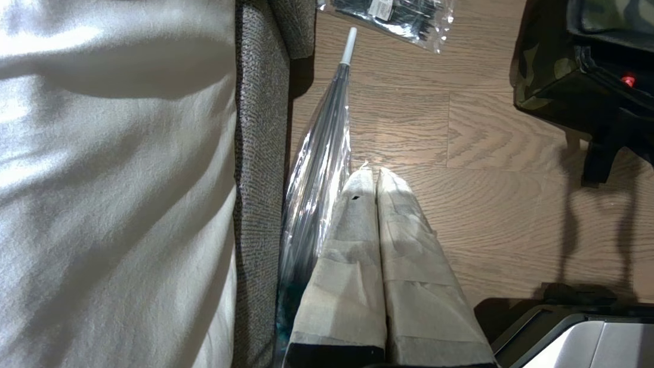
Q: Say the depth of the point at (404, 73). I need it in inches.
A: 26.0 in.
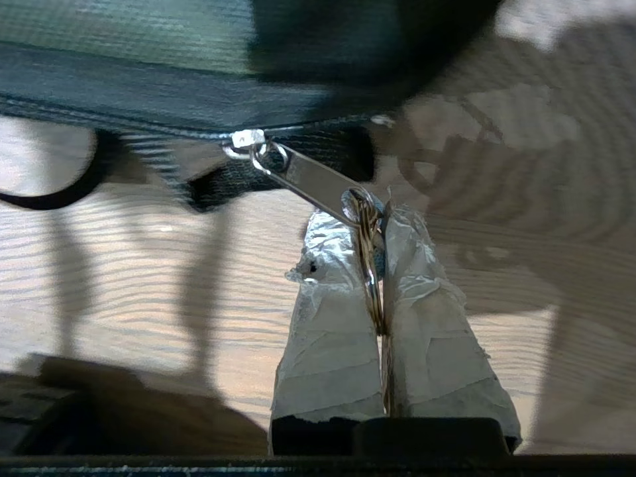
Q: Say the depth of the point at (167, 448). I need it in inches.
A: 15.1 in.
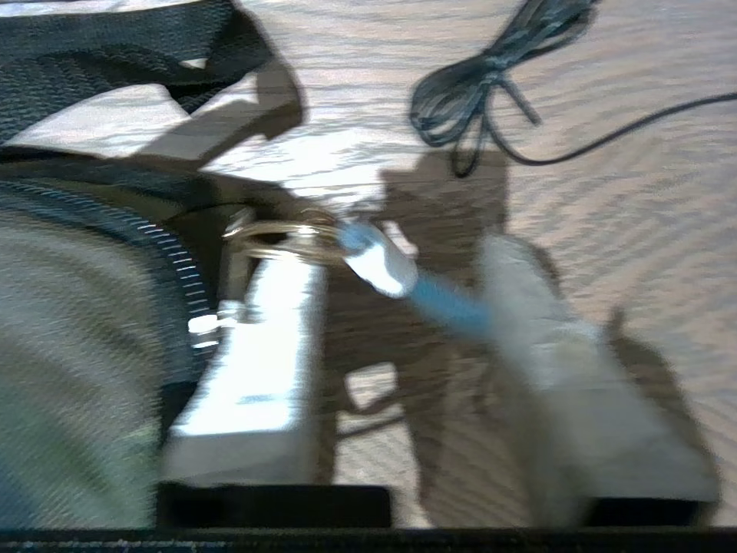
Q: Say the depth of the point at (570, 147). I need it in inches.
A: 10.7 in.
